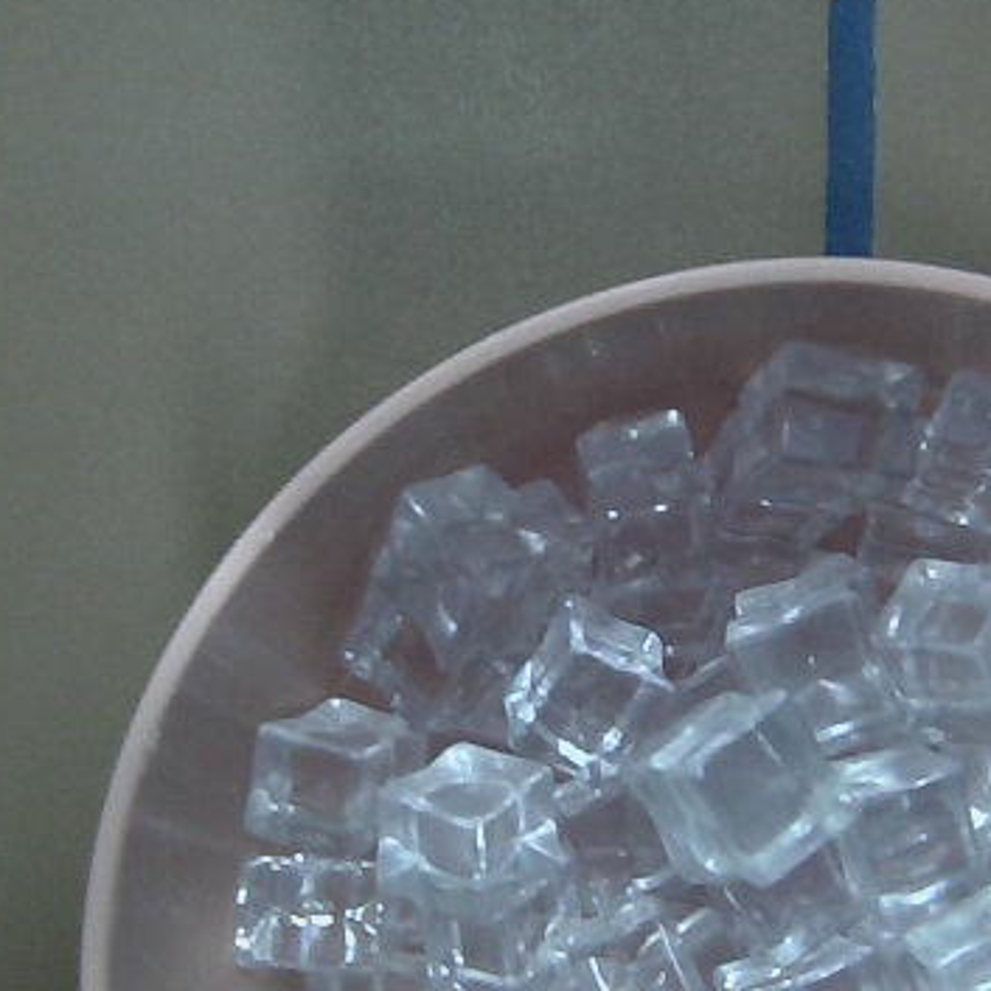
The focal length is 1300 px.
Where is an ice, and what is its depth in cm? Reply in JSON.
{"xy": [327, 756], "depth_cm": 21.7}
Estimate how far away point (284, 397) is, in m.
0.273
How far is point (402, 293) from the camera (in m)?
0.273
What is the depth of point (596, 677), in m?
0.221
